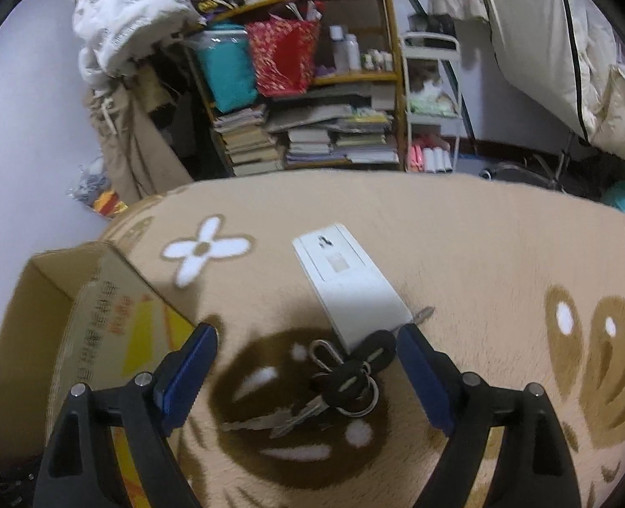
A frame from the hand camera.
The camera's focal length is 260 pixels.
Pixel (x=175, y=332) appears at a camera distance of 15.5 cm.
Of pixel (x=111, y=152) and pixel (x=159, y=320), the more distant from the viewpoint is pixel (x=111, y=152).
Going straight from pixel (x=195, y=270) to pixel (x=122, y=199) covers 88.9 cm.
Depth-wise, pixel (x=122, y=199) exceeds pixel (x=272, y=76) by 18.5 cm.
The distance between the lens and pixel (x=238, y=98) is 71.3 cm.
The scene depth at pixel (x=195, y=270) is 22.5 cm.
